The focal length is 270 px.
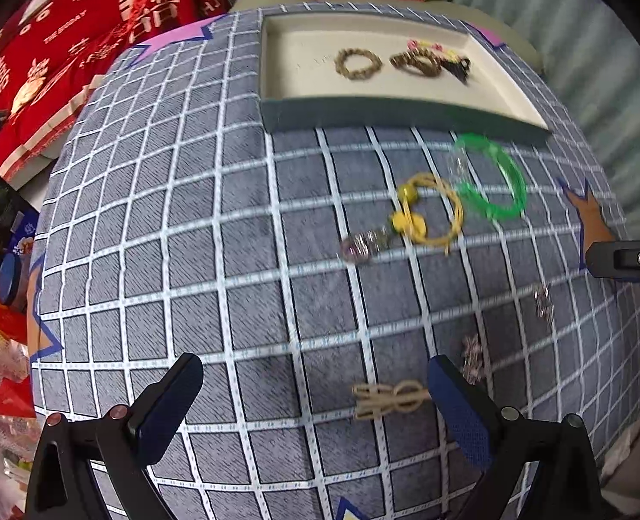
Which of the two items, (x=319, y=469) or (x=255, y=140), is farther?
(x=255, y=140)

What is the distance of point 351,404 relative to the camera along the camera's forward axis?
0.433ft

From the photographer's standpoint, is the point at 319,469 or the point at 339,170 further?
the point at 339,170

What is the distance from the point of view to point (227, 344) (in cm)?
14.1

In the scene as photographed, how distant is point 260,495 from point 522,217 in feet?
0.906

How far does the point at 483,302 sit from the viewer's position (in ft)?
0.494

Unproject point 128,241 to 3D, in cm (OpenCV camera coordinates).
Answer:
(-13.9, -1.6, 15.9)

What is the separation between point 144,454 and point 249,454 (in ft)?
0.304

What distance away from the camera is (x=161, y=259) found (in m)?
0.155

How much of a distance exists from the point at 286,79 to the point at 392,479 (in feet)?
1.057

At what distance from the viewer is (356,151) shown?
0.596 ft

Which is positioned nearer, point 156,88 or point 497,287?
point 497,287

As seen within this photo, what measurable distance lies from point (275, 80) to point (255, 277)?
0.610ft

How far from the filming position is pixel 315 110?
169 mm

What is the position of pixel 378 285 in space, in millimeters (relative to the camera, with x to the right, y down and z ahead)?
(34, 15, 153)

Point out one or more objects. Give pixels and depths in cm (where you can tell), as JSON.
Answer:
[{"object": "green bangle", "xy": [494, 177]}, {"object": "beige hair clip", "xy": [390, 398], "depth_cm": 13.2}, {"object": "red-covered sofa", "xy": [28, 69]}, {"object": "yellow cord bracelet", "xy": [429, 210]}, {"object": "cream tray", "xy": [396, 99], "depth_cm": 16.1}]

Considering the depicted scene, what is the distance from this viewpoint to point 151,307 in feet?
0.478

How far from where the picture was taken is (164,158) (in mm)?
182
